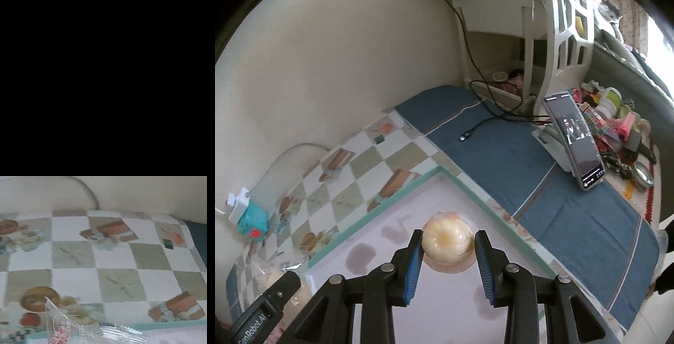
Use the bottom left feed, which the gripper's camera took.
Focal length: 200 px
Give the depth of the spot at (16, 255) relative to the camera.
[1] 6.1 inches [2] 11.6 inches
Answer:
2
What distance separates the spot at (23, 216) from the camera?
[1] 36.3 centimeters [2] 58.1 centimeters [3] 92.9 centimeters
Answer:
1
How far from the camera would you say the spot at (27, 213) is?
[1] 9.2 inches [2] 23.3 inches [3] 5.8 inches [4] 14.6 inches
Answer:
4
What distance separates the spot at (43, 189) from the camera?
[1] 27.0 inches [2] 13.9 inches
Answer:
2
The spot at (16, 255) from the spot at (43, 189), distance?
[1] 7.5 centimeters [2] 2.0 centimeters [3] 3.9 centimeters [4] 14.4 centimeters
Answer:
4
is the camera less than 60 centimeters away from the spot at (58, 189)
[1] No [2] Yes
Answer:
2
